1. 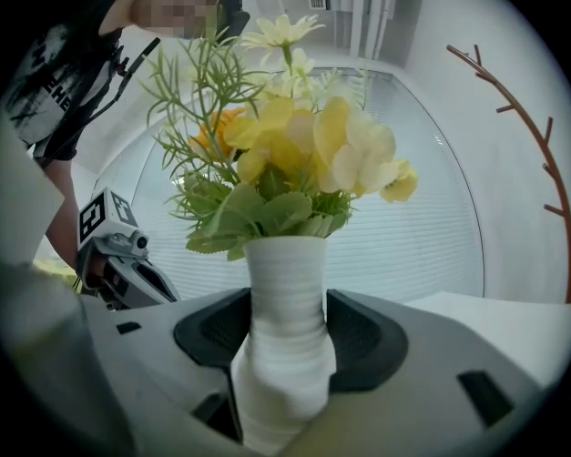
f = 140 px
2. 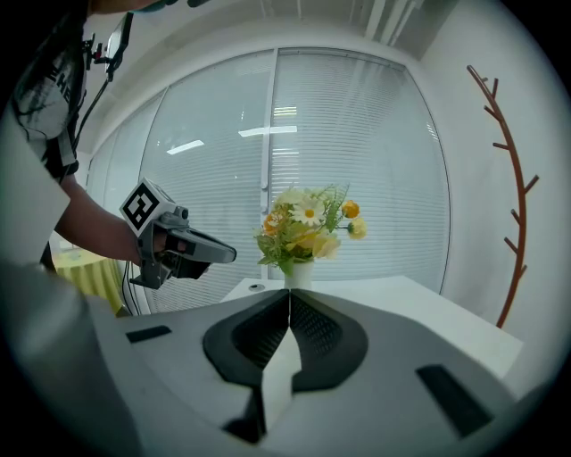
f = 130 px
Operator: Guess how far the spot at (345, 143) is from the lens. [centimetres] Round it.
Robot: 61
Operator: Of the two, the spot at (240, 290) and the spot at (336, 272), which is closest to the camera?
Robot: spot at (240, 290)
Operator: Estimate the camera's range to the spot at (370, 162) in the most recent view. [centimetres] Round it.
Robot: 59
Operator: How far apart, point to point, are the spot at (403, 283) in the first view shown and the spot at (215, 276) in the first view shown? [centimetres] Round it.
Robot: 72
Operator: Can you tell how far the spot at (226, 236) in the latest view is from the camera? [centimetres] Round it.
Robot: 65
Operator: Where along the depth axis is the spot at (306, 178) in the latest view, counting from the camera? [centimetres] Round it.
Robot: 63
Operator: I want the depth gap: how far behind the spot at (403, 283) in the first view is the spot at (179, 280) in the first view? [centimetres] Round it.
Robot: 13
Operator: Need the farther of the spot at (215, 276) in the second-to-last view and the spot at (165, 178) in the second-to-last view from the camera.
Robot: spot at (165, 178) in the second-to-last view
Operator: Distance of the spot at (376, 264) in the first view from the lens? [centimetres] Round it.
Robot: 43
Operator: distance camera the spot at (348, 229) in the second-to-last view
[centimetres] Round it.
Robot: 48
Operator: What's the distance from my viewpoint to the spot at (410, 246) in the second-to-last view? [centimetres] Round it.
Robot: 42
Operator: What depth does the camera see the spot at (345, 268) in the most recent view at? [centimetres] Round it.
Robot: 61
